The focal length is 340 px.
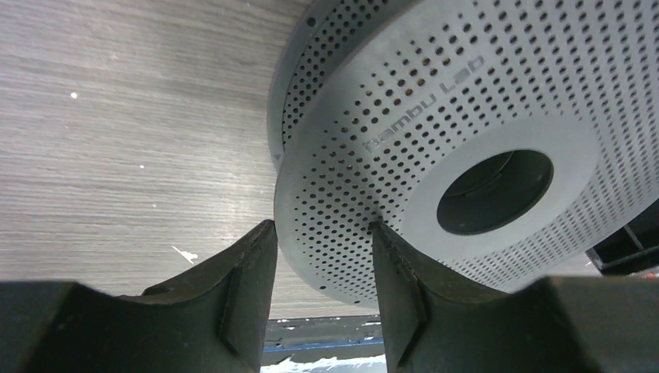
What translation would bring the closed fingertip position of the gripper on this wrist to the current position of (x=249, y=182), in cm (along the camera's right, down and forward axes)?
(-4.6, -2.2, 5.4)

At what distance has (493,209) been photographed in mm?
167

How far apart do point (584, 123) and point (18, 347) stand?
164 millimetres

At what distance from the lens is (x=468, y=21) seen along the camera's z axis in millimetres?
95

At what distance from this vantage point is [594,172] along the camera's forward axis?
0.147m

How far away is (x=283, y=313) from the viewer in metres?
0.323

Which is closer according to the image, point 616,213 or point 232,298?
point 232,298

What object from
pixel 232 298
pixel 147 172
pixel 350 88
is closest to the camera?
pixel 232 298

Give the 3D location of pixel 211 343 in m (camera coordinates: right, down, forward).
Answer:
(-0.023, 0.030, 0.066)

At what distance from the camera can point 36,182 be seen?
0.175 metres

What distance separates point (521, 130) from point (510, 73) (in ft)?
0.087

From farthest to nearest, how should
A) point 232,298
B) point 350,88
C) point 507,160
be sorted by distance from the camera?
point 507,160 > point 350,88 > point 232,298

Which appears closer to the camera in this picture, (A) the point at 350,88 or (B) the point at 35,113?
(A) the point at 350,88

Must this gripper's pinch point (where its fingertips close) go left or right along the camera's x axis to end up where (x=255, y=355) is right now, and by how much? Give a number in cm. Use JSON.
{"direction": "left", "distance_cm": 2.0}

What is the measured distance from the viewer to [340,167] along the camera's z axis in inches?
4.74

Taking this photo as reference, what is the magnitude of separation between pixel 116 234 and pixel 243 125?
0.377 ft

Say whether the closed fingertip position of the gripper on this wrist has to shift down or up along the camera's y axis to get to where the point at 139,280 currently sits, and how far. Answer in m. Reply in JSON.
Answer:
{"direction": "down", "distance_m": 0.050}

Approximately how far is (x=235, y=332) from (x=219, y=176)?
5.04 inches

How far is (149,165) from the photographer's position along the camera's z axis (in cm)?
18.2

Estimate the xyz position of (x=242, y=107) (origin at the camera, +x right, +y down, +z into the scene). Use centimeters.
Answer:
(-4.4, -4.1, 16.9)

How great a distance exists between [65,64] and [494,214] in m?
0.206

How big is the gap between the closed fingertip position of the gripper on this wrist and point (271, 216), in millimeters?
87

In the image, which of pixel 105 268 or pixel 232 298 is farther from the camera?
pixel 105 268

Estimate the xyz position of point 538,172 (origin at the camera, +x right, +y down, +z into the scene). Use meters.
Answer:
(0.095, -0.008, 0.151)

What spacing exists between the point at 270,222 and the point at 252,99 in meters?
0.067

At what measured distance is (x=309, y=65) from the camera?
0.153 m

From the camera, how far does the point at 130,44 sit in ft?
0.458
